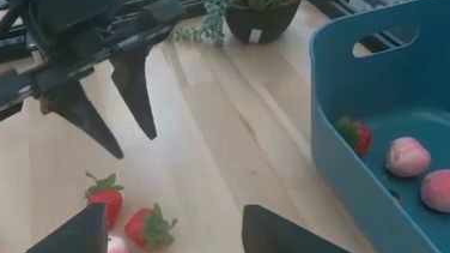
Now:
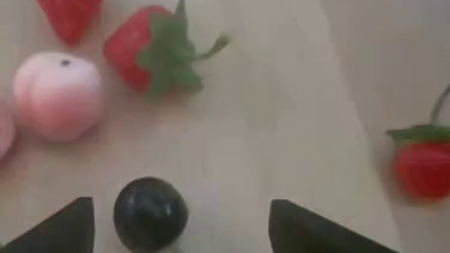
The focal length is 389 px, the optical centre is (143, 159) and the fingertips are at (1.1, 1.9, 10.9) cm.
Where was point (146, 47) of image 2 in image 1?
[142, 228]
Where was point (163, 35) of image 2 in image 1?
[149, 221]
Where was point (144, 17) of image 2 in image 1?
[140, 214]
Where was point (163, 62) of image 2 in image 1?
[151, 234]
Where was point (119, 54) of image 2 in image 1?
[131, 232]
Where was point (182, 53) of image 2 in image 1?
[160, 227]
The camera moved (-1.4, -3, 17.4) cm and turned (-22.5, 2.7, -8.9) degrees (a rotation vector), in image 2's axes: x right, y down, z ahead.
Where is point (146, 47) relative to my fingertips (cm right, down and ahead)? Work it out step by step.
Same point in image 1: (142, 228)
Lens distortion: small, but the shift is too small to rely on once the turn is undone
Depth by eye ≈ 14.1 cm
Right of the camera = (x − centre x) × depth ÷ focal length = (146 − 143) × 14.1 ÷ 389 = 0.1 cm
Down from the camera = (y − centre y) × depth ÷ focal length = (47 − 159) × 14.1 ÷ 389 = -4.1 cm
From the fingertips = (right, down, depth) − fingertips = (0.1, -4.1, 14.1) − (1.1, 1.9, 10.9) = (-1.0, -6.0, 3.2) cm
Would the fingertips close on that exact spot? no
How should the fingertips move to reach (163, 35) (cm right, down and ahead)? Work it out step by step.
Same point in image 1: (149, 221)
Lens distortion: small, but the shift is too small to rely on once the turn is undone
Depth by eye ≈ 14.2 cm
Right of the camera = (x − centre x) × depth ÷ focal length = (163 − 143) × 14.2 ÷ 389 = 0.7 cm
Down from the camera = (y − centre y) × depth ÷ focal length = (35 − 159) × 14.2 ÷ 389 = -4.5 cm
From the fingertips = (right, down, depth) − fingertips = (0.7, -4.5, 14.2) − (1.1, 1.9, 10.9) = (-0.4, -6.4, 3.3) cm
Would the fingertips close on that exact spot? no
